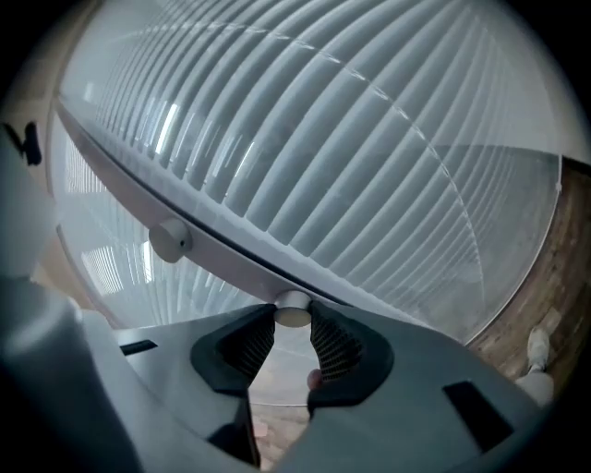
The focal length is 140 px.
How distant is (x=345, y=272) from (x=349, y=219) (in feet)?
0.163

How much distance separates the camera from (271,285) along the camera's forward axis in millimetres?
114

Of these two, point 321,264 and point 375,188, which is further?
point 321,264

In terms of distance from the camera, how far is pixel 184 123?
0.084 m

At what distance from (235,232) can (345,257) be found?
9.5cm

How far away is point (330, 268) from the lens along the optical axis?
11.9cm

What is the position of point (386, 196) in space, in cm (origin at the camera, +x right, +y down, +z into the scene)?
(7.2, -2.9, 9.4)

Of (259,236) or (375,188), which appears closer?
(375,188)

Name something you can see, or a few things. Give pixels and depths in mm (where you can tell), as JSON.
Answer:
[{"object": "blinds", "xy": [369, 139]}, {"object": "small white knob", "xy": [294, 310], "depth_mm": 104}]

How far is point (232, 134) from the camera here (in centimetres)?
8.9

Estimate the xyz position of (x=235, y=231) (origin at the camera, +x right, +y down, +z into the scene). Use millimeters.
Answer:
(-48, -2, 110)

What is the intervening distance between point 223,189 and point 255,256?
0.061m

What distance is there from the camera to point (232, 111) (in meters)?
0.082

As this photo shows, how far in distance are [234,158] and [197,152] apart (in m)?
0.039

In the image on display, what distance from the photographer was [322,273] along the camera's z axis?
12.0cm

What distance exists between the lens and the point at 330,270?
0.393 feet

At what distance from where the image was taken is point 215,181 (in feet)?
0.337
